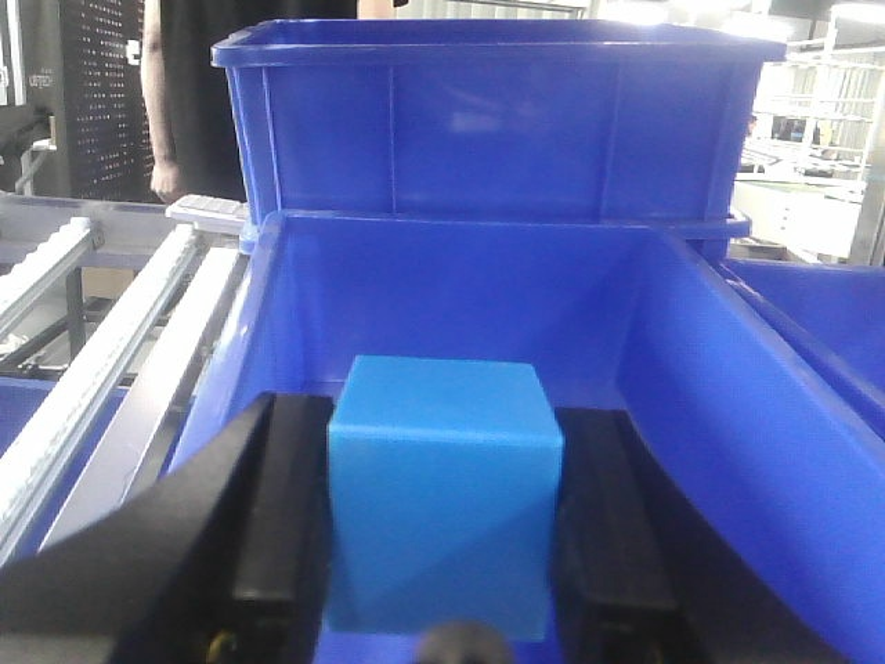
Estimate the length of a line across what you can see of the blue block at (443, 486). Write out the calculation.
Real size ~ 4.7 cm
Endpoints: (436, 622), (450, 360)
Apparent size = sqrt((450 - 436)**2 + (622 - 360)**2) = 262 px
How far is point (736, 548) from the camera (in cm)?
45.3
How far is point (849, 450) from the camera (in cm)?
35.0
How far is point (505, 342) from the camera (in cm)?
64.2
